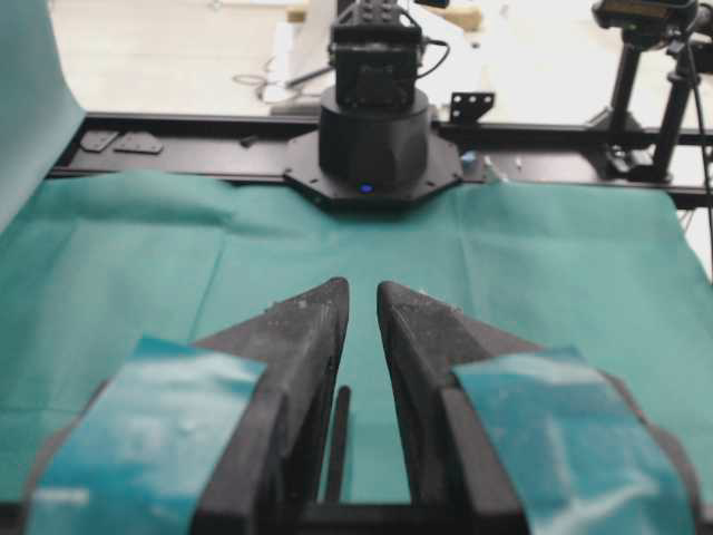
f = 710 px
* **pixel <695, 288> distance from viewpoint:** 66.3 cm
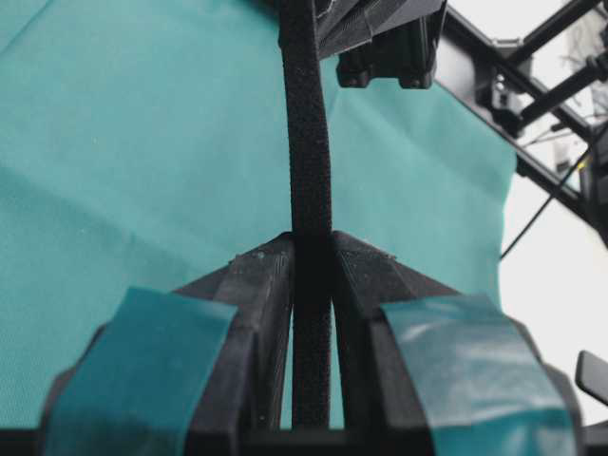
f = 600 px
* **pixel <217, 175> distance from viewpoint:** 47.3 cm
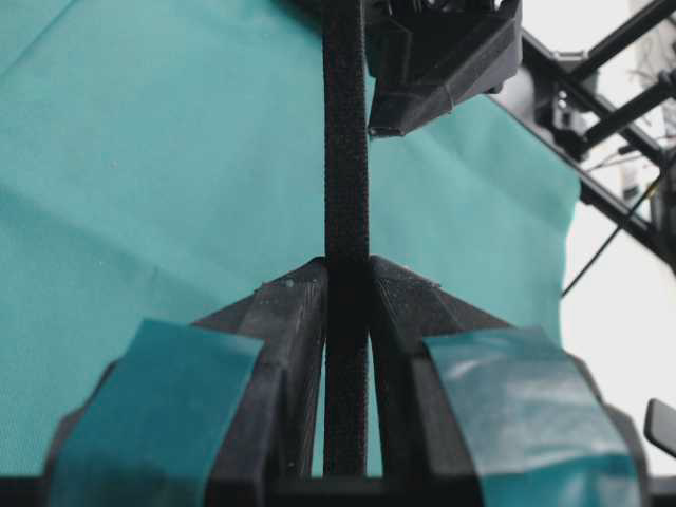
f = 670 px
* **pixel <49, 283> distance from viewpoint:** 36.6 cm
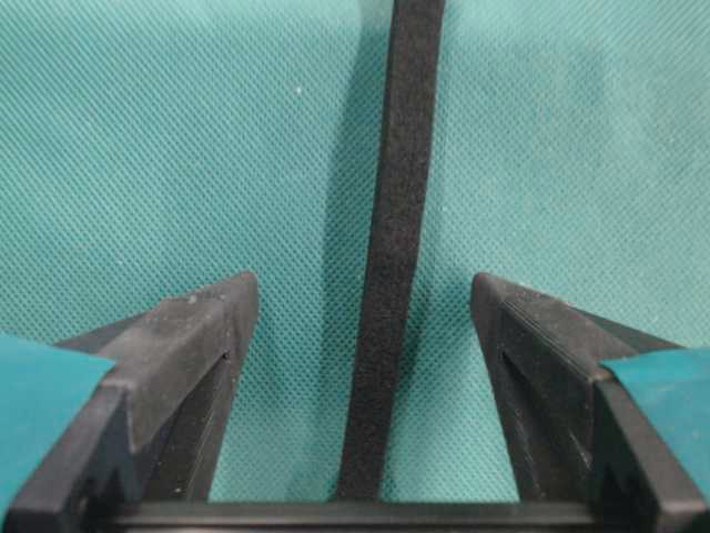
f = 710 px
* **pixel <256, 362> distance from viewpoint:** 16.6 cm
